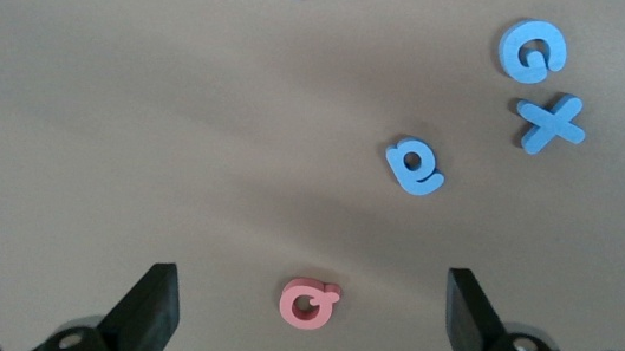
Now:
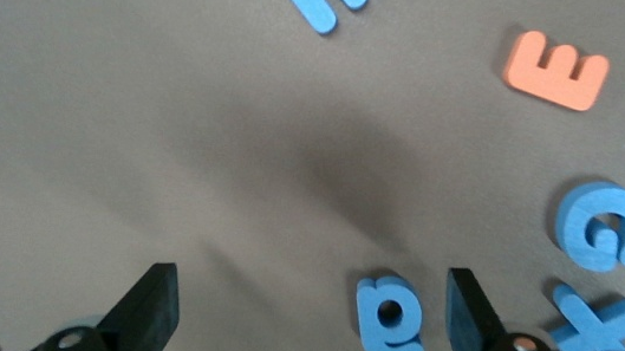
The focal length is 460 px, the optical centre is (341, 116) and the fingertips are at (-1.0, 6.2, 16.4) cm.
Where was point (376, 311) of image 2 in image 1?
[403, 163]
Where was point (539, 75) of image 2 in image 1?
out of view
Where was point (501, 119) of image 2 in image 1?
[437, 6]
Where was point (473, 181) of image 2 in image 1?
[435, 54]
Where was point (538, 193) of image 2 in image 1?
[480, 45]
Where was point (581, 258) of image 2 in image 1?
[523, 77]
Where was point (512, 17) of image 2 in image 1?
out of view
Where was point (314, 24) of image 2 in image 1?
out of view
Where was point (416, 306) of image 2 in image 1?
[427, 150]
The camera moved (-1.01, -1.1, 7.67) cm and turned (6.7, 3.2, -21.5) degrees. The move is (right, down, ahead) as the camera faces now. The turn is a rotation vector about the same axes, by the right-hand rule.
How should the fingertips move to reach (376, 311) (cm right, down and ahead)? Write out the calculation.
Match in image 1: (403, 163)
Lens distortion: small
With the camera's turn undone = (403, 163) rotated by (-6.7, -3.2, 21.5) degrees = (347, 232)
Parallax in y = 232 - 311 = -79 px
Pixels from centre = 232 - 116 = 116 px
Depth = (focal length × move down - pixels from centre × move ahead) / parallax = (460 × (-1.1) - 116 × 7.67) / (-79) = (-506 - 889.72) / (-79) = -1395.72 / (-79) = 17.7 cm
Right of the camera = (x - centre x) × depth / focal length = (376 - 341) × 17.7 / 460 = 1.3 cm
Down from the camera = (y - centre y) × depth / focal length = (311 - 116) × 17.7 / 460 = 7.5 cm
Offset = (right, down, depth) - fingertips = (1.3, 7.5, 17.7) - (-1.0, 6.2, 16.4) = (2.3, 1.3, 1.3) cm
Between the fingers? maybe
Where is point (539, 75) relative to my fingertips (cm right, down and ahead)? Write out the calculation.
Match in image 1: out of view, so can't triangulate
Estimated depth ≈ 15.9 cm
Right of the camera = (x - centre x) × depth / focal length = (539 - 341) × 15.9 / 460 = 6.8 cm
Down from the camera = (y - centre y) × depth / focal length = (75 - 116) × 15.9 / 460 = -1.4 cm
Offset = (right, down, depth) - fingertips = (6.8, -1.4, 15.9) - (-1.0, 6.2, 16.4) = (7.8, -7.6, -0.5) cm
Between the fingers? no
